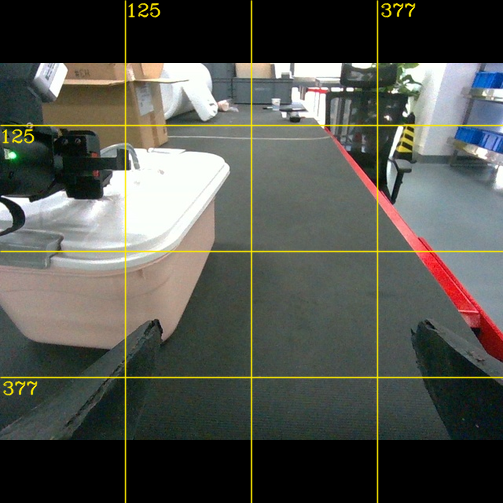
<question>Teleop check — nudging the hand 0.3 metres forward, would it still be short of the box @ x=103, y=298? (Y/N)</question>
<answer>N.</answer>
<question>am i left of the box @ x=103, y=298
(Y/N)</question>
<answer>N.</answer>
